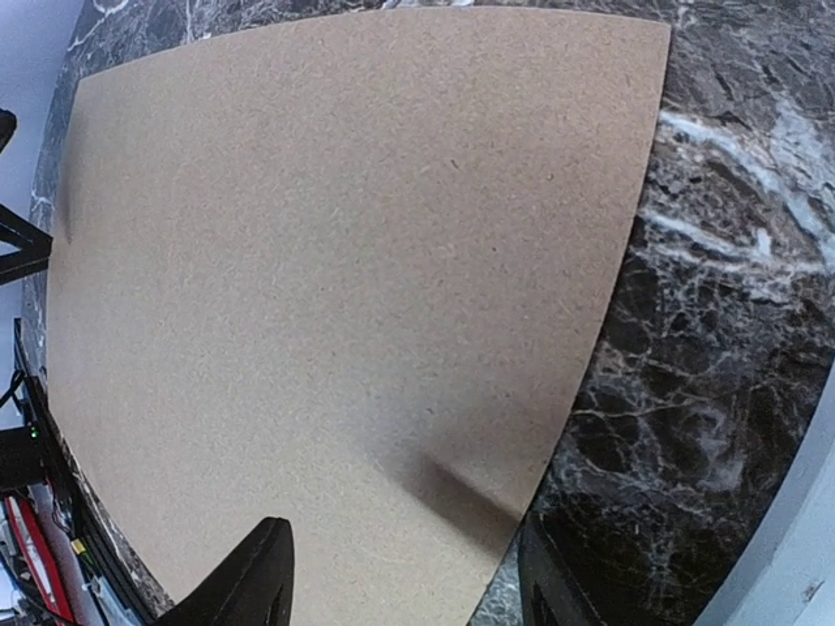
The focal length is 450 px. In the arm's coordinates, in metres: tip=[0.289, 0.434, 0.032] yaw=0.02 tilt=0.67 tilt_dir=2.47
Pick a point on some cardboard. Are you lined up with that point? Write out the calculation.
Cardboard: at (341, 231)
Going straight down, the gripper lands at: (440, 513)
Offset right in the image ~ -0.031 m
Offset up in the image ~ 0.074 m
Image right, in the arm's axes = (cos(yaw), sin(yaw)) = (cos(0.02), sin(0.02)) = (1.000, 0.020)
Image up, in the arm's axes = (-sin(yaw), cos(yaw)) = (-0.020, 1.000)
Move = offset right * image right + offset up * image up = -0.031 * (1.000, 0.020) + 0.074 * (-0.020, 1.000) = (-0.032, 0.073) m
Target = tip + move = (0.289, 0.434) + (-0.032, 0.073) = (0.257, 0.507) m
Length of the move = sqrt((-0.032)**2 + 0.073**2) = 0.080 m
Lined up (within 0.02 m)? 0.080 >= 0.02, so no
